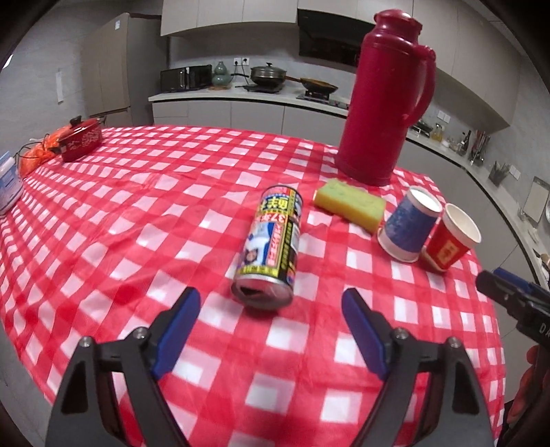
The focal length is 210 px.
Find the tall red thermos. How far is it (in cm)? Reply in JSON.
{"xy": [385, 96], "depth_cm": 25.6}
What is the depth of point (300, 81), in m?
1.36
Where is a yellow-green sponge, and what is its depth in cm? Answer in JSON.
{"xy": [351, 203], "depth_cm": 27.8}
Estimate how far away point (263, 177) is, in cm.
34.4
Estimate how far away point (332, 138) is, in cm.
142.9
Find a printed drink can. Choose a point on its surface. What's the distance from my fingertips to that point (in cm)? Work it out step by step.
Where the fingertips would meet: pixel (267, 289), depth ≈ 13.1 cm
Printed drink can: pixel (270, 246), depth ≈ 17.3 cm
Ahead = object depth - fingertip depth = 17.3 - 13.1 = 4.2 cm
Right of the fingertips ≈ 0.2 cm
Down from the fingertips ≈ -2.5 cm
Straight-line distance = √(ahead² + right² + down²) = √(4.2² + 0.2² + (-2.5)²) = 4.9 cm
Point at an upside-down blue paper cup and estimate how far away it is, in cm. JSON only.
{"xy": [409, 229], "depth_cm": 21.2}
